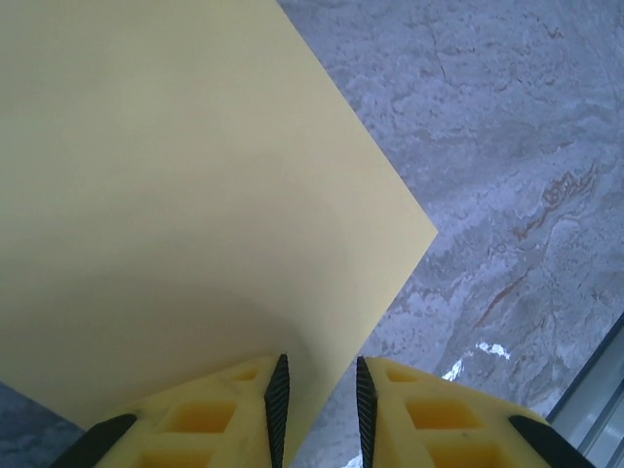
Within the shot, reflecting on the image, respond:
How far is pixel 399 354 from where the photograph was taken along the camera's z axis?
117 millimetres

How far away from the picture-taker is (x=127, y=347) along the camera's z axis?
0.08 m

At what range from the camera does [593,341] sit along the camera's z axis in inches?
7.34

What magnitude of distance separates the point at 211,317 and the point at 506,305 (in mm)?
114

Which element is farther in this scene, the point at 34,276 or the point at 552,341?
the point at 552,341

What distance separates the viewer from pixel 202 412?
6.9 centimetres

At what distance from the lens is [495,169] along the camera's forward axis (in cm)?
14.2

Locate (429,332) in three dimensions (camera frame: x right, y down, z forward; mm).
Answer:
(37, 32, 124)

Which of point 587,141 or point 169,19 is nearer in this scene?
point 169,19

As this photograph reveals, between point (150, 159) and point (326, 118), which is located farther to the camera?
point (326, 118)

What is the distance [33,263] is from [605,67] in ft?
0.81

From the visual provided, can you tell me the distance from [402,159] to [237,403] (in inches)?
3.24

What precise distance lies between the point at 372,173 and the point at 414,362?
0.06 m

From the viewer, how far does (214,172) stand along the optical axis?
3.39 inches

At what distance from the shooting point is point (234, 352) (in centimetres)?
8.9

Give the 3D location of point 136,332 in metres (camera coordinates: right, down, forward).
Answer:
(-0.037, 0.020, 0.078)

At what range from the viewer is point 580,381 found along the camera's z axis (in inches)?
7.11

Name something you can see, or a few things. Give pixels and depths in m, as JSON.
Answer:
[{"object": "sheet", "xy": [195, 195], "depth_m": 0.084}, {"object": "rail", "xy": [597, 382], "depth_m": 0.190}]
